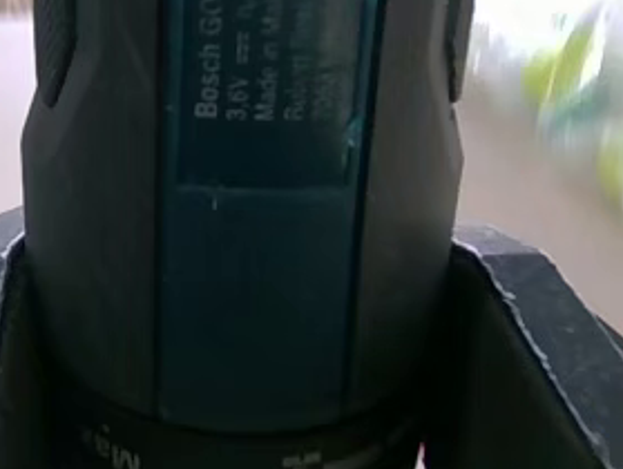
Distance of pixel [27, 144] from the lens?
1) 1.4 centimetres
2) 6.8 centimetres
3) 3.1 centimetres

2) 6.8 centimetres

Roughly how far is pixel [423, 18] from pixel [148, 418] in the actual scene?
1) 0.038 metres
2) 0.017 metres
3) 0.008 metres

1) 0.038 metres

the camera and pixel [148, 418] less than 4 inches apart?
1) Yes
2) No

1) Yes

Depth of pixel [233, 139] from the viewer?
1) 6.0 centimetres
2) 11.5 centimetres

1) 6.0 centimetres

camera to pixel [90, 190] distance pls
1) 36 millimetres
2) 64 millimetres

2) 64 millimetres

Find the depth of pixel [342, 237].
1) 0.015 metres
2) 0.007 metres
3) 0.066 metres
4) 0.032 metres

3) 0.066 metres

